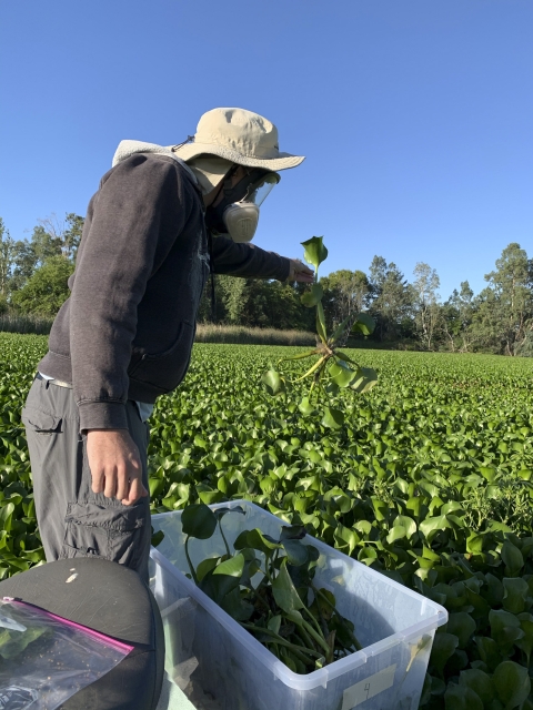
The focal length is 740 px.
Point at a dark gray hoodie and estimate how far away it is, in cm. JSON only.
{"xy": [140, 288], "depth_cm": 139.2}
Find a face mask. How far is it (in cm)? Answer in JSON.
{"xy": [241, 204], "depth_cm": 165.3}
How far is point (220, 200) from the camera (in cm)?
167.6
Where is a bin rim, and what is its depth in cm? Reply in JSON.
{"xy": [268, 655], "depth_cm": 133.4}
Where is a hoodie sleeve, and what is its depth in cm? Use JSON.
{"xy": [117, 282], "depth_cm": 136.7}
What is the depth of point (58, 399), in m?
1.516
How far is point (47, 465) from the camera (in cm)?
153.3
